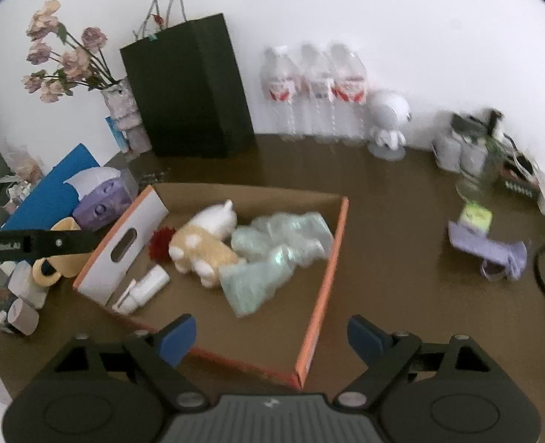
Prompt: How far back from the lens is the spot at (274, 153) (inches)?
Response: 23.3

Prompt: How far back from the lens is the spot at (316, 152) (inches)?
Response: 22.3

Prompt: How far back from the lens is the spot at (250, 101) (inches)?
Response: 24.8

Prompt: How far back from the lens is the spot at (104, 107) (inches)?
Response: 32.3

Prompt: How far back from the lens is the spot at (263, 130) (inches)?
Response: 26.6

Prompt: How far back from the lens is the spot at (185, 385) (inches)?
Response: 2.2

